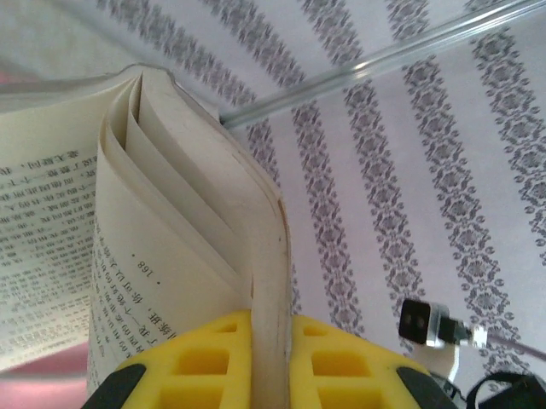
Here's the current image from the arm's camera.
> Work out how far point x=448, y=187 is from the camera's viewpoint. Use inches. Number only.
26.3
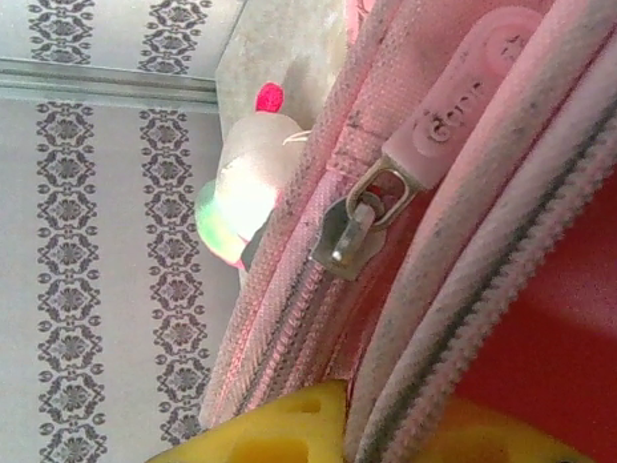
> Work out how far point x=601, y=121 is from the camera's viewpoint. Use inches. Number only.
2.3
